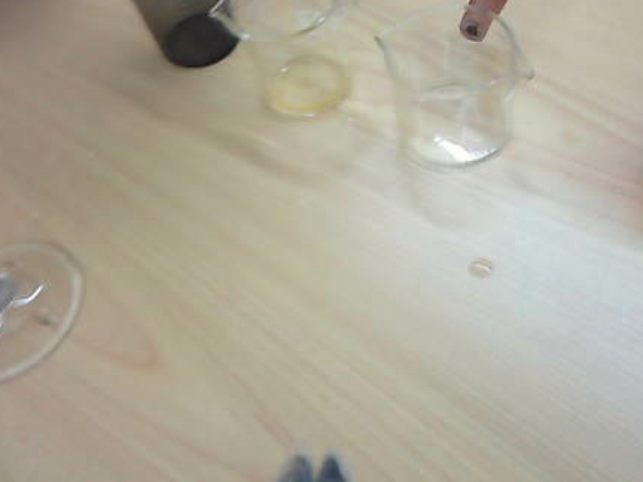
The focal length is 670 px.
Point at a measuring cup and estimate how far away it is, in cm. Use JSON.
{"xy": [456, 82], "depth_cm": 37.0}
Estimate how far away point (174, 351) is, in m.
0.304
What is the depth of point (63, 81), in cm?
41.4
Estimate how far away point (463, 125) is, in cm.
35.2
